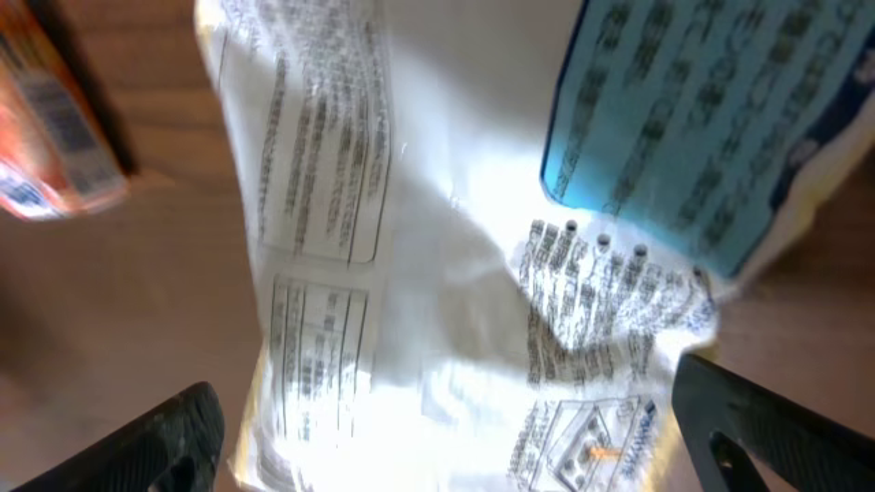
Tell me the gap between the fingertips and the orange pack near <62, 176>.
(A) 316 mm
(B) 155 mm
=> B
